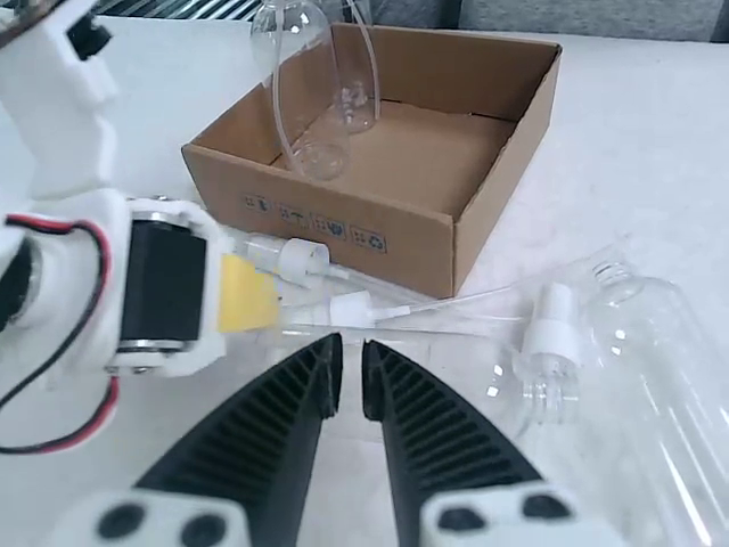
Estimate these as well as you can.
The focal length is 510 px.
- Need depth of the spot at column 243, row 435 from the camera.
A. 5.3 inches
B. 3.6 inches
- B.
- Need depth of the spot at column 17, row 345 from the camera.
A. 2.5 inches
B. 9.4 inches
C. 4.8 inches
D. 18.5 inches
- C.
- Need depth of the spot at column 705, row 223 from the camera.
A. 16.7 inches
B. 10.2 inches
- B.
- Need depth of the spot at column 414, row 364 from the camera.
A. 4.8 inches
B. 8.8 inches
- A.
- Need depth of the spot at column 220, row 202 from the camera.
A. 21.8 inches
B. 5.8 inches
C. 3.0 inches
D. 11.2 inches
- D.
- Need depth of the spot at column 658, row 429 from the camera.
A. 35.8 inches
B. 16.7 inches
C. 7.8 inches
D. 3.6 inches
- C.
